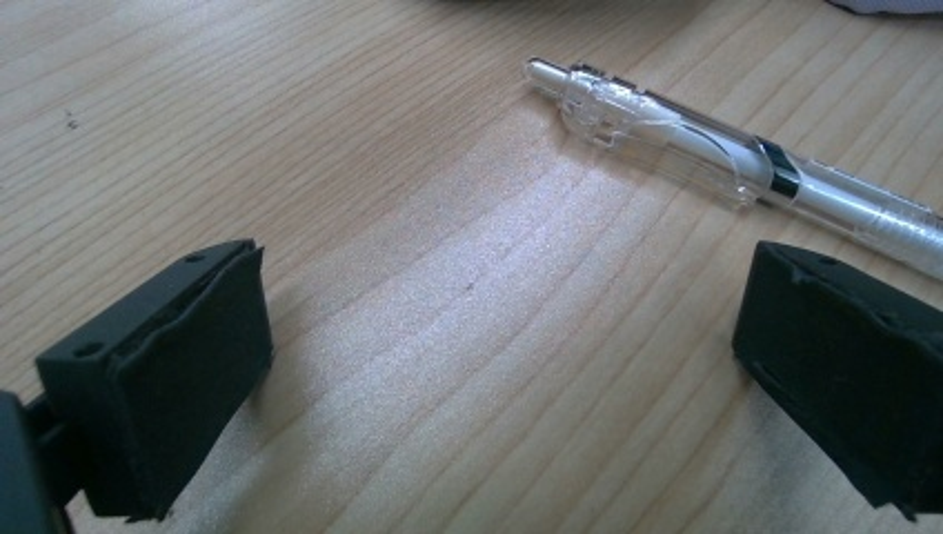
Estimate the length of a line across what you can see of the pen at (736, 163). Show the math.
Physical size ≈ 1.4 cm
Opposite edges: (723, 196), (749, 135)
Size in pixels = √((749 − 723)² + (196 − 135)²) = 66 px
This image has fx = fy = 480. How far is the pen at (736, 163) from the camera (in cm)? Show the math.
Distance from the camera = focal length × physical size / size in pixels = 480 × 1.4 / 66 = 10.2 cm
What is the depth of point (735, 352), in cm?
9.5
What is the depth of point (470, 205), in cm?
10.8
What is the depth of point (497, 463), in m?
0.09
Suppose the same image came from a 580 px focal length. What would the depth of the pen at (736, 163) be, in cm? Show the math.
Distance from the camera = focal length × physical size / size in pixels = 580 × 1.4 / 66 = 12.3 cm
